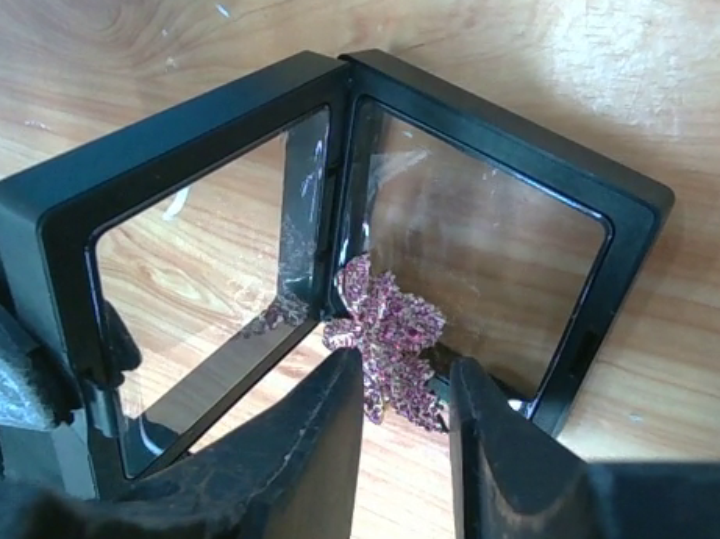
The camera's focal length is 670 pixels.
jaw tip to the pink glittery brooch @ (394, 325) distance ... 1cm
